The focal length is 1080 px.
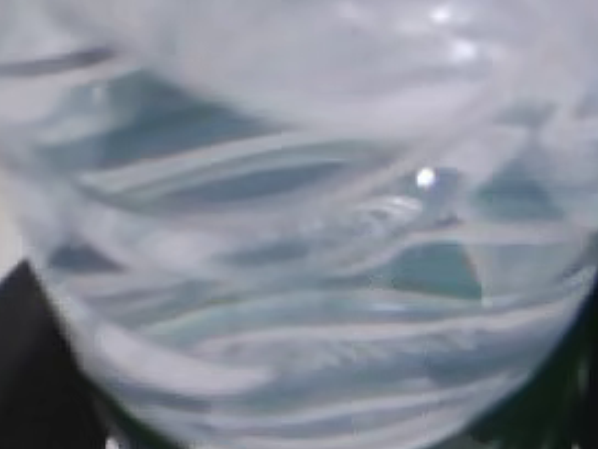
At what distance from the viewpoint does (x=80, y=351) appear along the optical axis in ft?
0.366

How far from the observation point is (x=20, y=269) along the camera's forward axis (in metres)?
0.110

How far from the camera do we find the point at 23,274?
109mm

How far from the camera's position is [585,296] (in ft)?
0.372
